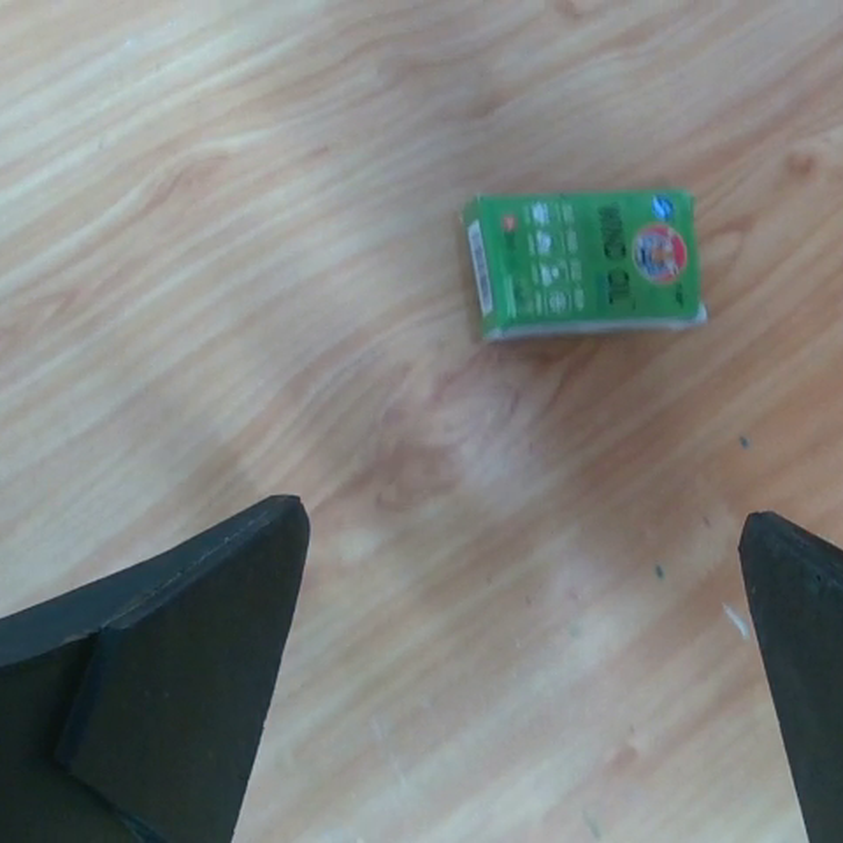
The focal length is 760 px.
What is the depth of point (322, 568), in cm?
19.2
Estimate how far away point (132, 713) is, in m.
0.086
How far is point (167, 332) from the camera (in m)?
0.185
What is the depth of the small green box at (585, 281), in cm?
19.4
